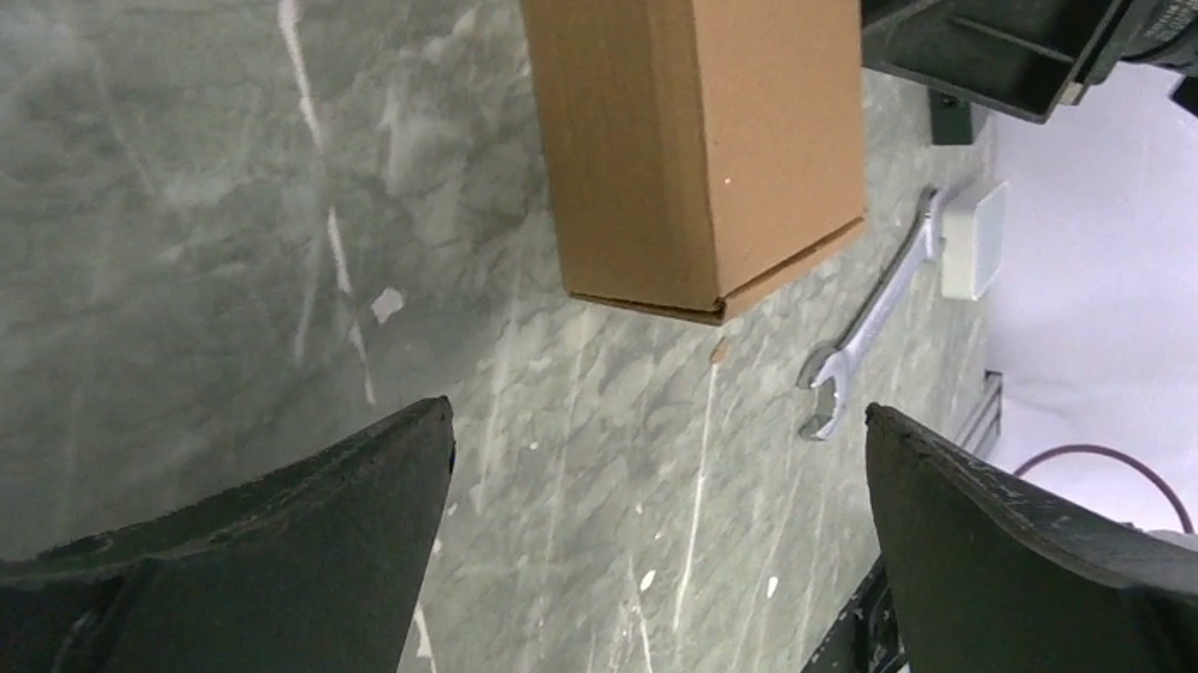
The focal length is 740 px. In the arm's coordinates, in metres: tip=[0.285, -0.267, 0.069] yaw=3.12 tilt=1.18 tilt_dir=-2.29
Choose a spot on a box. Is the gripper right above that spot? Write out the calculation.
Box: at (691, 9)
Going straight down, the gripper lands at: (469, 386)
Gap right in the image: about 0.015 m
Gap up in the image: about 0.084 m
Image right, in the arm's axes = (cos(yaw), sin(yaw)) = (cos(3.12), sin(3.12)) = (-1.000, 0.022)
Image up, in the arm's axes = (-sin(yaw), cos(yaw)) = (-0.022, -1.000)
Move = gap right * image right + gap up * image up = 0.015 * (-1.000, 0.022) + 0.084 * (-0.022, -1.000) = (-0.017, -0.084) m
New position = tip + move = (0.285, -0.267) + (-0.017, -0.084) = (0.268, -0.351) m
Distance to move = sqrt((-0.017)^2 + (-0.084)^2) = 0.086 m
Lined up (within 0.02 m)? 0.086 >= 0.02, so no
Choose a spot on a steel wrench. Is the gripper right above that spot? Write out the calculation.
Steel wrench: at (831, 366)
Going straight down, the gripper lands at: (469, 386)
Gap right in the image: about 0.207 m
Gap up in the image: about -0.019 m, after correcting for the viewing angle (in raw pixels, the point is above the landing spot)
Image right, in the arm's axes = (cos(yaw), sin(yaw)) = (cos(3.12), sin(3.12)) = (-1.000, 0.022)
Image up, in the arm's axes = (-sin(yaw), cos(yaw)) = (-0.022, -1.000)
Move = gap right * image right + gap up * image up = 0.207 * (-1.000, 0.022) + (-0.019) * (-0.022, -1.000) = (-0.207, 0.024) m
New position = tip + move = (0.285, -0.267) + (-0.207, 0.024) = (0.078, -0.243) m
Distance to move = sqrt((-0.207)^2 + 0.024^2) = 0.208 m
Lined up (within 0.02 m)? 0.208 >= 0.02, so no
